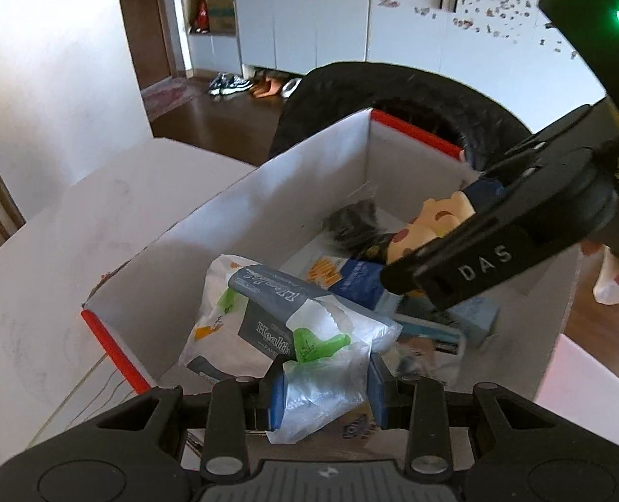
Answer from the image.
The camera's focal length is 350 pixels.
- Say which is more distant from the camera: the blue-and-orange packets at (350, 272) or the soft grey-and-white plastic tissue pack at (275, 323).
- I'd go with the blue-and-orange packets.
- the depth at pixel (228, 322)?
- Roughly 15 cm.
